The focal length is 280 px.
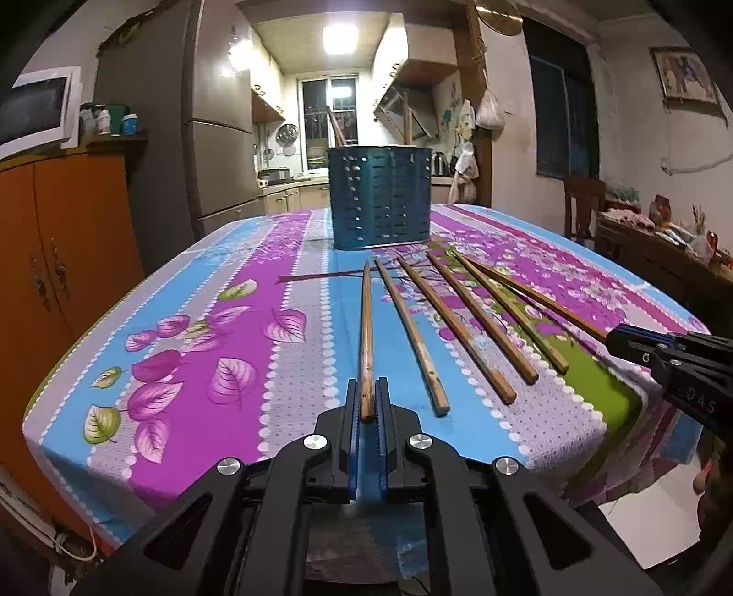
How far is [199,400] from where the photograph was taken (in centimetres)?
14.1

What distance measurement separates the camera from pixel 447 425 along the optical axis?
125mm

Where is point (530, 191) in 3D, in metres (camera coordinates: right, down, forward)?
(1.073, -0.781, 1.481)

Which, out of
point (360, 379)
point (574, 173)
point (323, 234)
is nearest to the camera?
point (360, 379)

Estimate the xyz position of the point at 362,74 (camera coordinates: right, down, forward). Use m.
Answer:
(-0.041, -3.103, 2.712)

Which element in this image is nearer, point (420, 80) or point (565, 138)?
point (565, 138)

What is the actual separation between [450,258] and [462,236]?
129 mm

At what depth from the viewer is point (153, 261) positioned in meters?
0.836

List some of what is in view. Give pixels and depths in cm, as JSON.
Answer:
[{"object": "grey fridge", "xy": [216, 133], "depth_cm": 78.7}, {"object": "tablecloth", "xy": [197, 284], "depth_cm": 30.7}]

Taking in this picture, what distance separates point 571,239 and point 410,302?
2.048 metres

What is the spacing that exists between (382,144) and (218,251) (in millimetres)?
3434

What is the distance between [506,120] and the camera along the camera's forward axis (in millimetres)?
1247

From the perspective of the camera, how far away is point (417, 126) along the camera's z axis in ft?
6.976

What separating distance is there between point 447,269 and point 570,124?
7.321ft

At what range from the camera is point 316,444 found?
7.3 cm

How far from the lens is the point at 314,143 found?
321.5cm

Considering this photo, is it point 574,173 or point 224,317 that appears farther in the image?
point 574,173

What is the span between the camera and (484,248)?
1.233 ft
